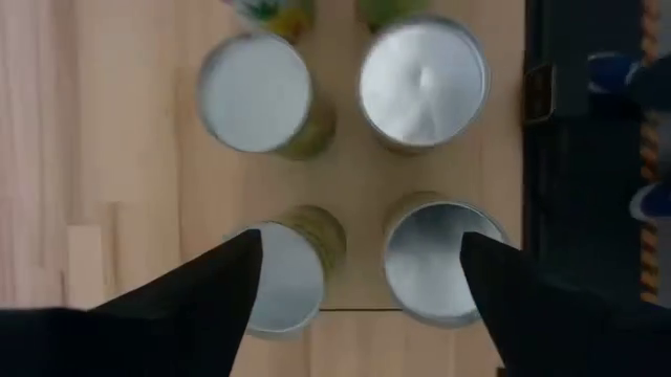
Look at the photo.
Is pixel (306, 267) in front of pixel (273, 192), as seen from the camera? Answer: yes
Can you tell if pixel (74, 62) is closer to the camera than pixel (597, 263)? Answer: no
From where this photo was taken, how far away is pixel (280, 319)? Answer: 19.2 centimeters
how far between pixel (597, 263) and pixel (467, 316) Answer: 19.3 centimeters
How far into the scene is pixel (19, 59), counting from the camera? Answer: 36.9 centimeters
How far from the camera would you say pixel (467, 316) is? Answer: 17.4 centimeters
